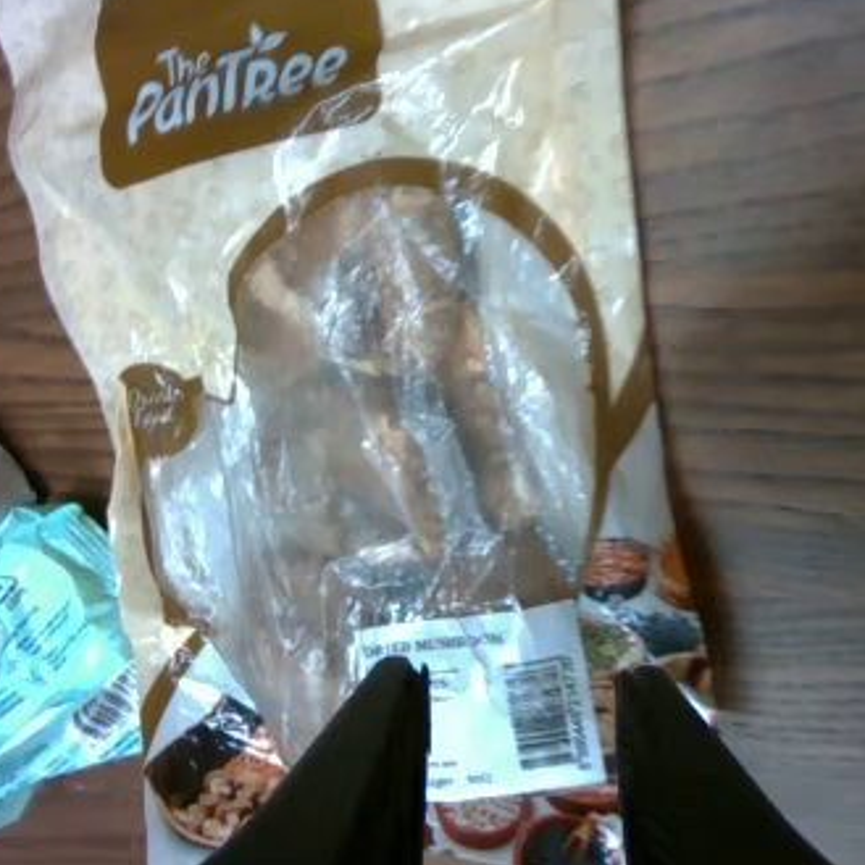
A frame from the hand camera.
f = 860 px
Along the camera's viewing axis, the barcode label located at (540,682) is 6.9 inches out.
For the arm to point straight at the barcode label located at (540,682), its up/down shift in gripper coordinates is 2.2 inches down.
